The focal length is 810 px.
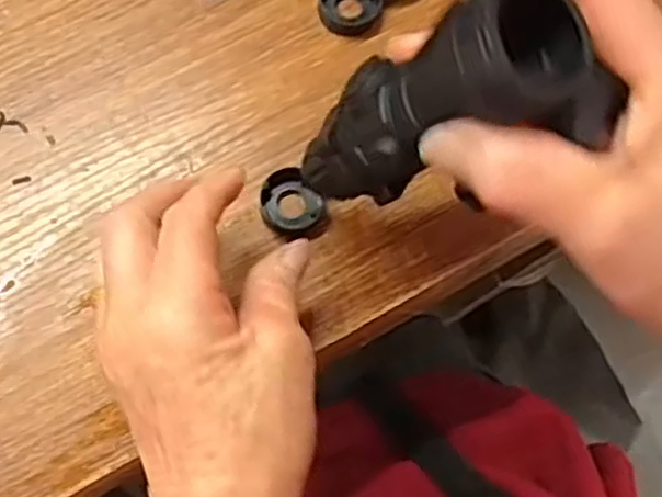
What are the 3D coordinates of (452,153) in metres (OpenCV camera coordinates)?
(0.037, -0.029, 0.260)

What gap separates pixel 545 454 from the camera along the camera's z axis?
495mm

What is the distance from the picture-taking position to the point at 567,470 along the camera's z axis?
48.4 cm

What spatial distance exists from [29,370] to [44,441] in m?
0.033

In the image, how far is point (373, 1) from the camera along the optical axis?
1.372ft

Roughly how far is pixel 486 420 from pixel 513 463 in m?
0.038

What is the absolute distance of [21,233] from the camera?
0.368 metres

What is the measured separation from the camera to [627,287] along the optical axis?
267 mm

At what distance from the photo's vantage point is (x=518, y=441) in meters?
0.506

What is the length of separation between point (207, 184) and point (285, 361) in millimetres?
78

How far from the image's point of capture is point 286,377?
0.280 meters

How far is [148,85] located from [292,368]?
183 mm

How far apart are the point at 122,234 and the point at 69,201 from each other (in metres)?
0.090

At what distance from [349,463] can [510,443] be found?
10.0 centimetres

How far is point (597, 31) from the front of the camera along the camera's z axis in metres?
0.265

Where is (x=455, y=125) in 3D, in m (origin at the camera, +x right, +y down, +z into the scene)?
(0.037, -0.037, 0.259)

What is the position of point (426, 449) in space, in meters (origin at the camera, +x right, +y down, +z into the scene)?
(0.059, 0.126, 0.506)

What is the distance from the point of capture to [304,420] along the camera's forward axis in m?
0.283
